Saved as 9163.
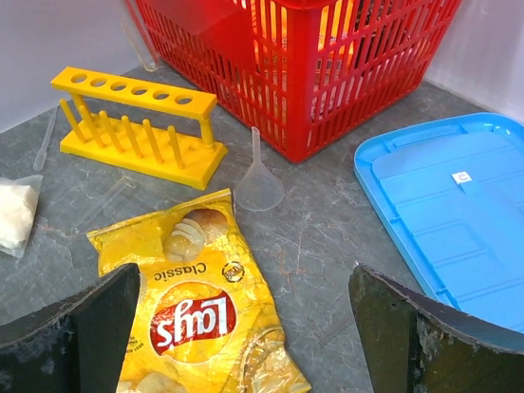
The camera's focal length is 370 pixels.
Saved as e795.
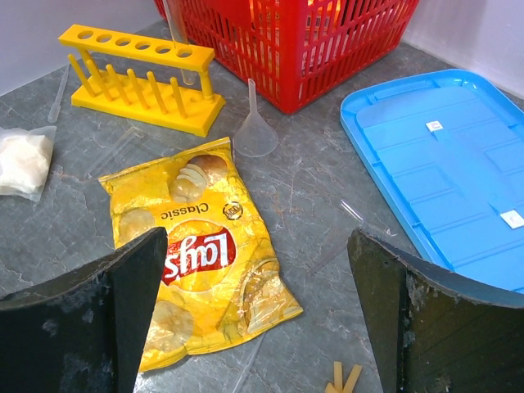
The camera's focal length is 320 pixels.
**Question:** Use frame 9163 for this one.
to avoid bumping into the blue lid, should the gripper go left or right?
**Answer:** left

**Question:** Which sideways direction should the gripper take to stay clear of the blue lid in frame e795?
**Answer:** left

